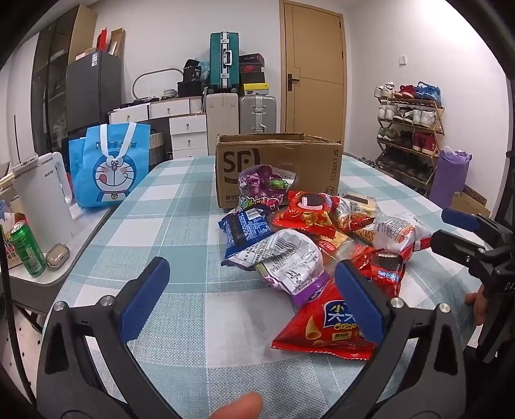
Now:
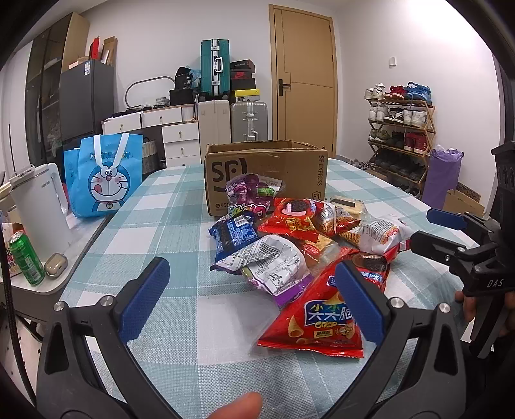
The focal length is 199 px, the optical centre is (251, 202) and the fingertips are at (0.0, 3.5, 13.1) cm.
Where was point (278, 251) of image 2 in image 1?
[295, 246]
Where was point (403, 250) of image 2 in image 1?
[417, 250]
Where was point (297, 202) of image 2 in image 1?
[312, 196]
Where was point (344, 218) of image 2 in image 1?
[358, 214]
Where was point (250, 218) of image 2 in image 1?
[263, 211]
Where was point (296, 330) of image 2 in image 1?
[314, 332]
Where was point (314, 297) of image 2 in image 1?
[335, 297]
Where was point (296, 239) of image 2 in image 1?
[311, 235]
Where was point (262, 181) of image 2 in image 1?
[275, 173]
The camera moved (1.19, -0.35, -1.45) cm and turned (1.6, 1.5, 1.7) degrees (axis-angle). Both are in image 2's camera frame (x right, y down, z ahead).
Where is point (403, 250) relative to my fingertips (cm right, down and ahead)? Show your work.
Same point in image 1: (417, 250)
Lens distortion: too large to triangulate
Depth ≈ 22.6 cm
Right of the camera ≈ 22.7 cm
Down from the camera ≈ 7.2 cm
From the fingertips = (right, down, depth) − fingertips = (22.7, 7.2, 22.6) − (0.0, 3.5, 13.1) = (22.7, 3.7, 9.5) cm
Between the fingers? no
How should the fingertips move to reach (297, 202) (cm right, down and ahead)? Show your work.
Same point in image 1: (312, 196)
Lens distortion: small
Corrected for the turn = (312, 196) rotated by (-1.6, -1.5, -1.7) degrees = (306, 200)
Disparity in x = 306 − 297 = 9 px, too small to triangulate
Depth ≈ 29.1 cm
Right of the camera = (x − centre x) × depth / focal length = (297 − 251) × 29.1 / 199 = 6.7 cm
Down from the camera = (y − centre y) × depth / focal length = (202 − 202) × 29.1 / 199 = 0.0 cm
From the fingertips = (right, down, depth) − fingertips = (6.7, 0.0, 29.1) − (0.0, 3.5, 13.1) = (6.7, -3.5, 16.0) cm
Between the fingers? no
